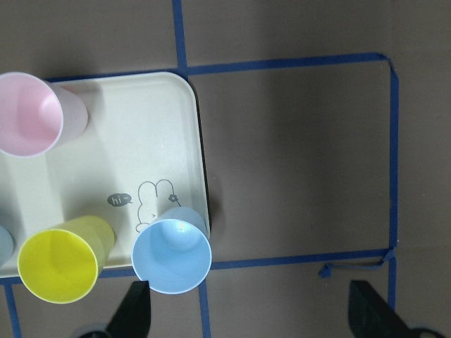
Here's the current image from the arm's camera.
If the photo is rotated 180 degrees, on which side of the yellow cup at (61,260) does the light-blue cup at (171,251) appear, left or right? left
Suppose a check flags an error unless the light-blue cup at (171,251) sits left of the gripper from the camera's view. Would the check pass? yes
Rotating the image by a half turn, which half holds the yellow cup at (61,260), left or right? right
